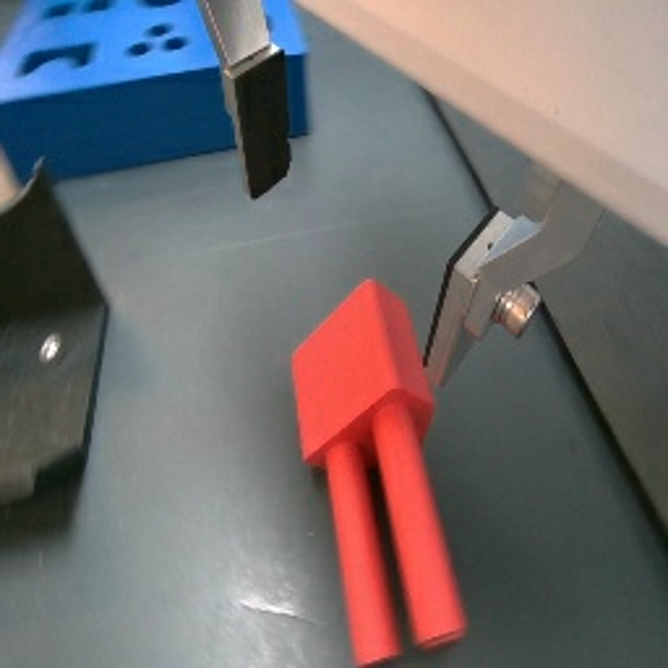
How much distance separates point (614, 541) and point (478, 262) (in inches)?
5.15

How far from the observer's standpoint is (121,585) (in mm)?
170

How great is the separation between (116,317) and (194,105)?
5.32 inches

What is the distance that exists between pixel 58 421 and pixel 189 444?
0.066 meters

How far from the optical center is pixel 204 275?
25.7cm

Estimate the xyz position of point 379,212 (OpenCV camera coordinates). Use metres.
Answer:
(0.037, -0.063, 0.283)

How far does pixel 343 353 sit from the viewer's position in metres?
0.171

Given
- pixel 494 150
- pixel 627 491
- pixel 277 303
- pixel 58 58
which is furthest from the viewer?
pixel 58 58

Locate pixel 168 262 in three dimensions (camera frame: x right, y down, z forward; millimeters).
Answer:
(-103, -35, 264)

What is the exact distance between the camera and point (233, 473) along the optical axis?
0.193 metres

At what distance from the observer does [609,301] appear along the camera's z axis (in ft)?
0.661

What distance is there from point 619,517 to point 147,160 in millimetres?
344

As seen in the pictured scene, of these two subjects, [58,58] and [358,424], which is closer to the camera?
[358,424]

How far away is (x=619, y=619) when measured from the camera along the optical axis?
0.521 ft

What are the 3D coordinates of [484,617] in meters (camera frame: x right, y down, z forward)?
(0.063, 0.085, 0.161)

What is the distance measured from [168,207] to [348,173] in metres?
0.133

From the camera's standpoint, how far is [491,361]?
22.0cm

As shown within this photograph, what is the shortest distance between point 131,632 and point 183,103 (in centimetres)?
25.7

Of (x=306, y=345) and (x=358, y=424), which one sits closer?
(x=358, y=424)

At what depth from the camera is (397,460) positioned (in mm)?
147

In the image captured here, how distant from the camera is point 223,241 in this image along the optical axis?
27.2 cm

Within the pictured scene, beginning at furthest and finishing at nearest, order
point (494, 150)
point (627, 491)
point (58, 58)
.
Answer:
point (58, 58) → point (494, 150) → point (627, 491)

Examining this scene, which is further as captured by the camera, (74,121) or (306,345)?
(74,121)
